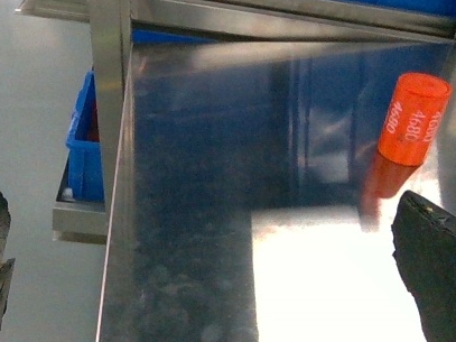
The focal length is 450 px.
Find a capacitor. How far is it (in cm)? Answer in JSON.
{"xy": [413, 119], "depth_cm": 43.0}
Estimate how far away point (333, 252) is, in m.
0.352
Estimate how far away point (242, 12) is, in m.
0.723
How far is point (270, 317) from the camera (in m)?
0.301
